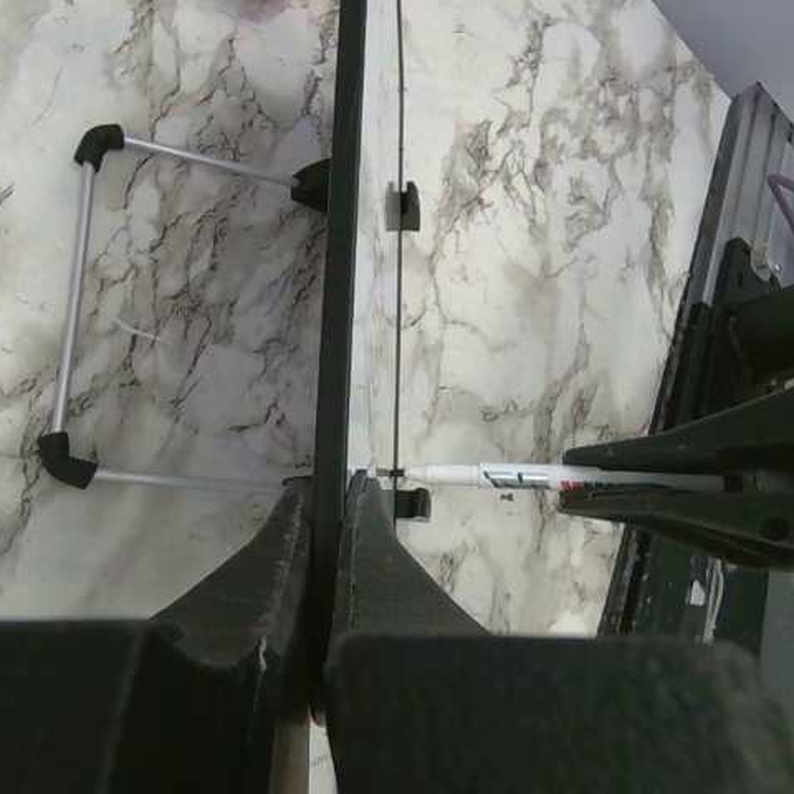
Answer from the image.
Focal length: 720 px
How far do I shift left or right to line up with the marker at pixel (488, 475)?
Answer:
5.6 cm to the right
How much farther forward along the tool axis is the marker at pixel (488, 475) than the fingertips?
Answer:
7.7 cm
